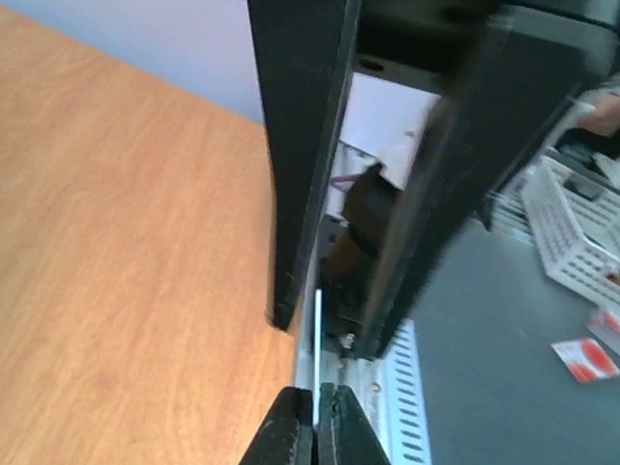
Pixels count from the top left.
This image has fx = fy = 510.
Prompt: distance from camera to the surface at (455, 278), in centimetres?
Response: 66.7

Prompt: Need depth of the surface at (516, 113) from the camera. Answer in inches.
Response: 3.7

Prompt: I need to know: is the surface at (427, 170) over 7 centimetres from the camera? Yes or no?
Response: Yes

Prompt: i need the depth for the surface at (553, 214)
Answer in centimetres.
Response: 82.9

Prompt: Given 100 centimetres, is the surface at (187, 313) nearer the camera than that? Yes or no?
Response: Yes

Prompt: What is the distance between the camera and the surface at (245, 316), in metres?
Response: 0.465

